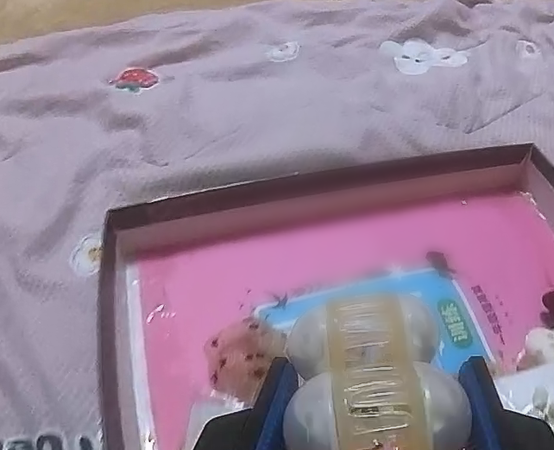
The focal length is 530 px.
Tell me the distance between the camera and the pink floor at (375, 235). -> 34.4 cm
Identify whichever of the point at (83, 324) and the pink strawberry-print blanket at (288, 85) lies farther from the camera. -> the pink strawberry-print blanket at (288, 85)
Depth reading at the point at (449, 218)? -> 35.3 cm
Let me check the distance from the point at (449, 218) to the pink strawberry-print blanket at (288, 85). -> 19.6 cm
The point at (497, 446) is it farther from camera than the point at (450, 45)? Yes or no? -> no
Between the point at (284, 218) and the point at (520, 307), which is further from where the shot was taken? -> the point at (284, 218)
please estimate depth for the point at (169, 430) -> 25.6 cm
